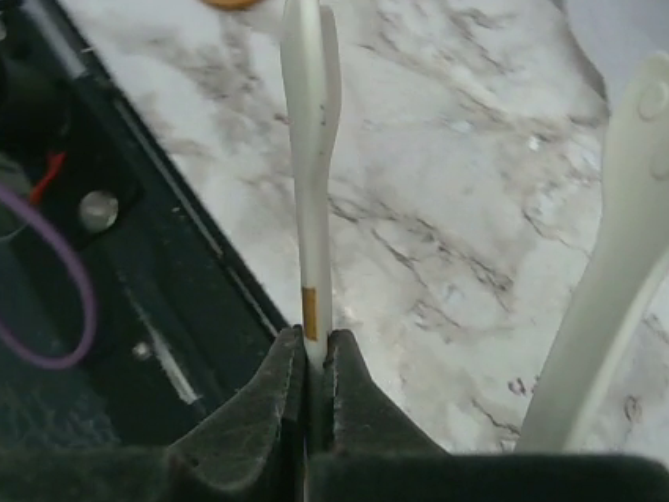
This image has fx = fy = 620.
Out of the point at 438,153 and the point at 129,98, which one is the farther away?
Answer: The farther one is the point at 129,98.
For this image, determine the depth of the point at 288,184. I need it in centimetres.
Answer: That's 38.6 cm.
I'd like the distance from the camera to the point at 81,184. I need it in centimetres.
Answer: About 43.5 cm.
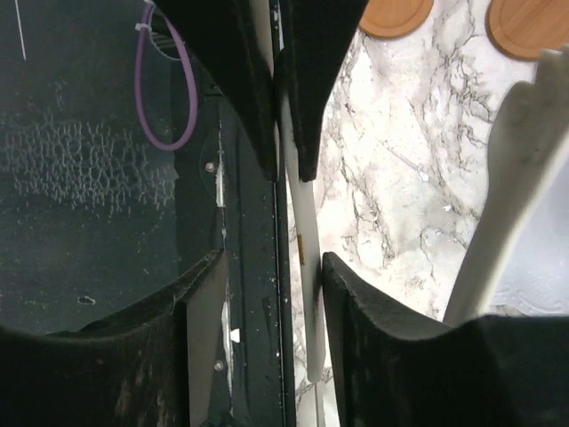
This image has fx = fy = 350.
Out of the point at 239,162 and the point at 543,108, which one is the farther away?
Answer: The farther one is the point at 239,162.
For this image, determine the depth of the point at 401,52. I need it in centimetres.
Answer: That's 38.1 cm.
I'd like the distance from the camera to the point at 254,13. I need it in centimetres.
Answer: About 6.9 cm.
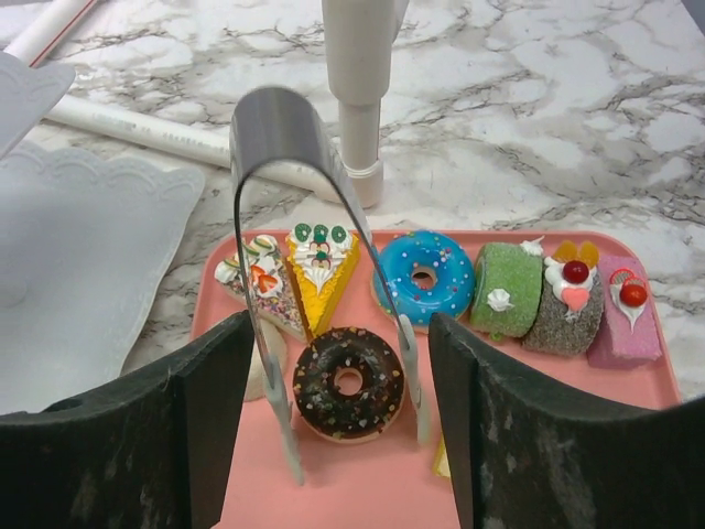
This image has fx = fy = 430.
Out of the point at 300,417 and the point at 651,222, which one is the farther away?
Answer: The farther one is the point at 651,222.
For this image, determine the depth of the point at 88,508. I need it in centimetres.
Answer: That's 6.3 cm.
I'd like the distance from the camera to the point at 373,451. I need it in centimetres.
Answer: About 26.1 cm.
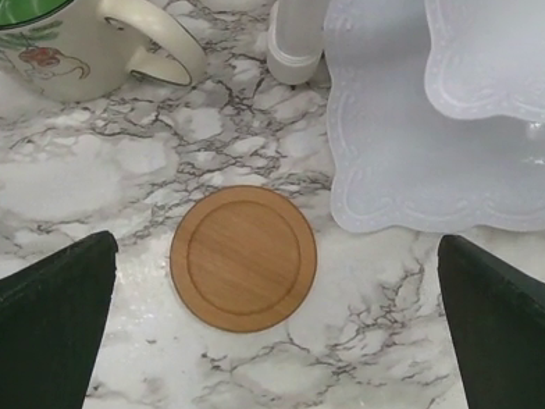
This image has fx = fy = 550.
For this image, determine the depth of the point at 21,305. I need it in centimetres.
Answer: That's 10.2 cm.
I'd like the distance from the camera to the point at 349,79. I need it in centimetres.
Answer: About 35.0 cm.
